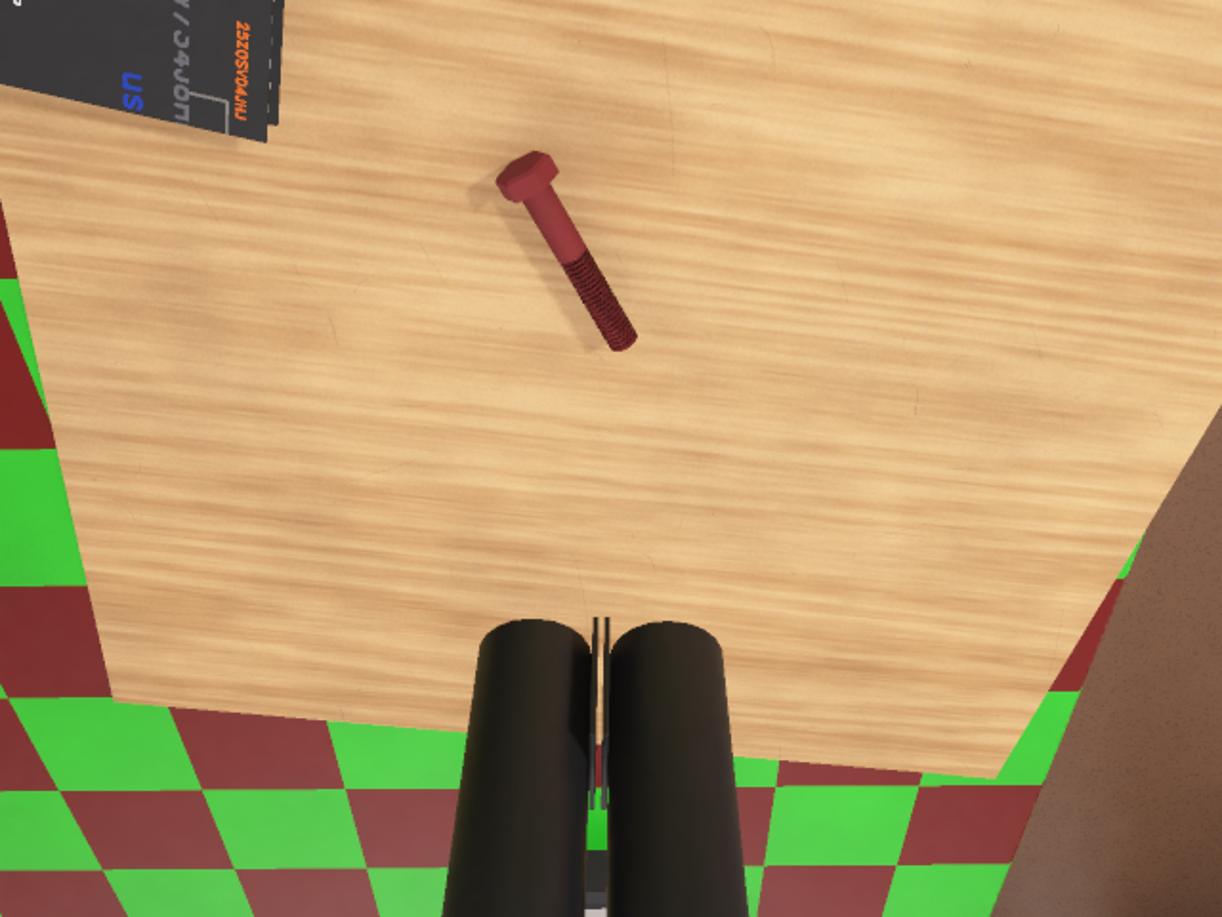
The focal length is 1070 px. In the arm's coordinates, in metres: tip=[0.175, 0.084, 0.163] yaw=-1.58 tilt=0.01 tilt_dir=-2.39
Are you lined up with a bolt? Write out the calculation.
Bolt: at (566, 243)
Going straight down, the gripper lands at: (604, 142)
Error right in the picture ≈ -0.009 m
Error up in the picture ≈ -0.021 m
Picture right, in the arm's axes = (cos(yaw), sin(yaw)) = (cos(-1.58), sin(-1.58)) = (-0.009, -1.000)
Picture up, in the arm's axes = (-sin(yaw), cos(yaw)) = (1.000, -0.009)
Move = error right * picture right + error up * picture up = -0.009 * (-0.009, -1.000) + (-0.021) * (1.000, -0.009) = (-0.021, 0.009) m
New position = tip + move = (0.175, 0.084) + (-0.021, 0.009) = (0.154, 0.093) m
Length of the move = sqrt((-0.021)^2 + 0.009^2) = 0.023 m
Lined up (within 0.02 m)? 0.023 >= 0.02, so no
